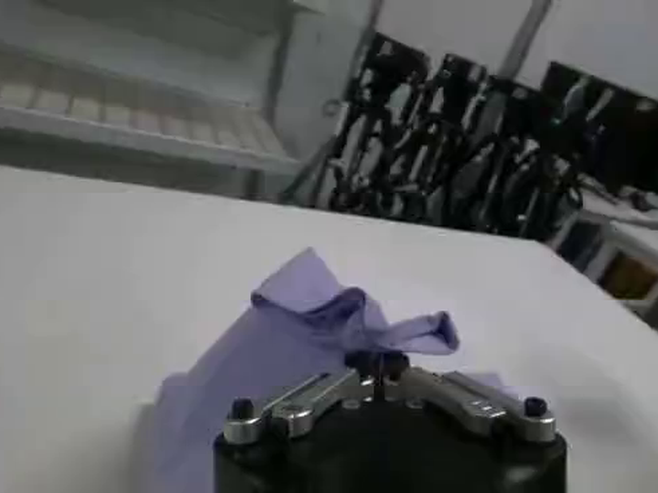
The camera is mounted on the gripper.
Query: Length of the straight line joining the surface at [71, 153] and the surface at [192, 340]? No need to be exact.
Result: Approx. 103 centimeters
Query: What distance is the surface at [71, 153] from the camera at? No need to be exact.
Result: Approx. 120 centimeters
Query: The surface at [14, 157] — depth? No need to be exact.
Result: Approx. 115 centimeters
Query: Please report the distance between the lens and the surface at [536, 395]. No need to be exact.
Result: Approx. 48 centimeters
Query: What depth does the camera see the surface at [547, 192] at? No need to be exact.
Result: Approx. 153 centimeters
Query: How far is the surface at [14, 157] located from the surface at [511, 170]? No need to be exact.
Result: Approx. 151 centimeters
